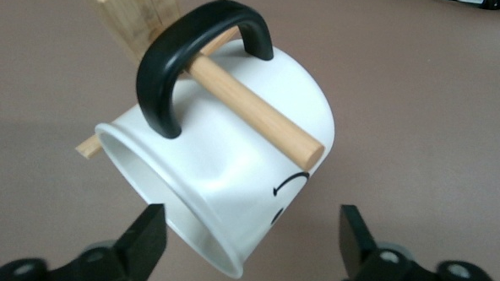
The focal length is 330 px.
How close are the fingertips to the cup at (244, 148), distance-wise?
52 millimetres, roughly.

